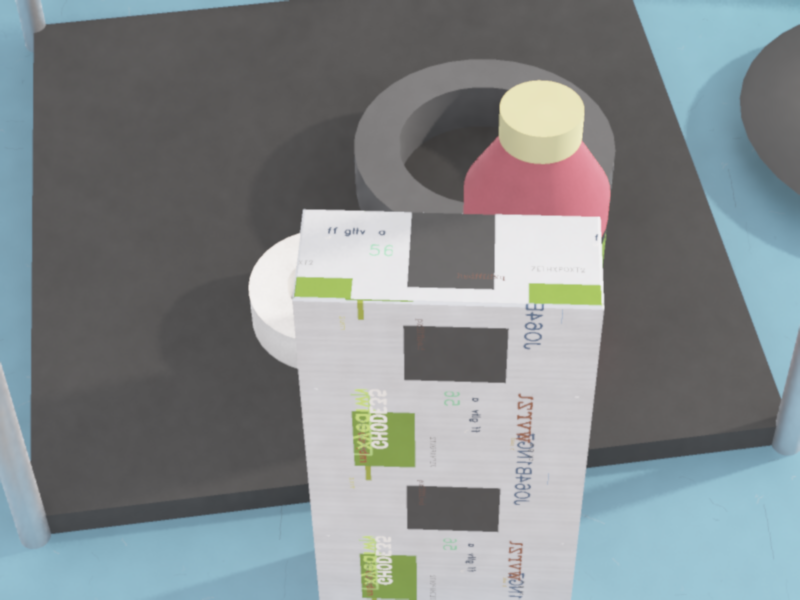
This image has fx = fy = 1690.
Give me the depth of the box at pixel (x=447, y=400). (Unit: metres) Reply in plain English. The box at pixel (x=447, y=400) lies at roughly 0.522 metres from the camera.
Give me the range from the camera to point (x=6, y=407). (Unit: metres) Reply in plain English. The distance between the camera and point (x=6, y=407) comes out to 0.592 metres.
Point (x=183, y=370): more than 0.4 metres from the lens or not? Yes
